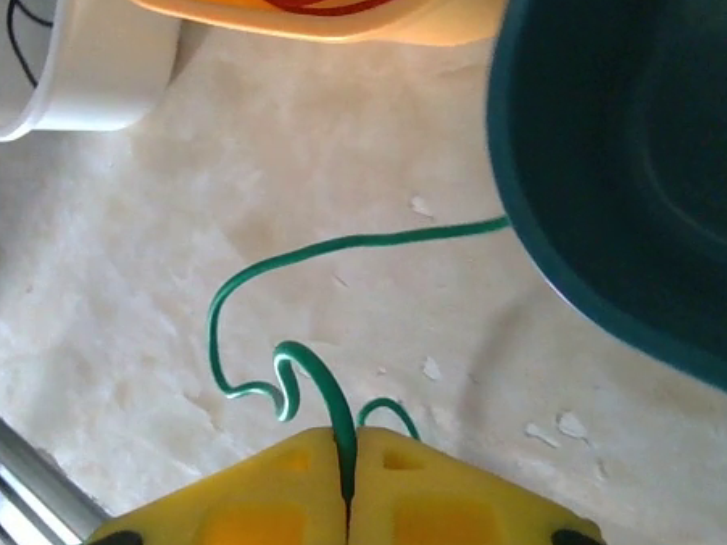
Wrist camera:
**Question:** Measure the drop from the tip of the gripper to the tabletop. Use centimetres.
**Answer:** 11.4

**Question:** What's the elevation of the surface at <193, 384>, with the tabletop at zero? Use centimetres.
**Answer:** 0.0

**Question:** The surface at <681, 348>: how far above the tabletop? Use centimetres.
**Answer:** 6.3

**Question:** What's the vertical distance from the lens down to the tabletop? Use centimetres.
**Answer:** 18.9

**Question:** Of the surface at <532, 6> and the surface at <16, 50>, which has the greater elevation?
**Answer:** surface at <532, 6>

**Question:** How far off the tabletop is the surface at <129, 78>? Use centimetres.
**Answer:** 2.6

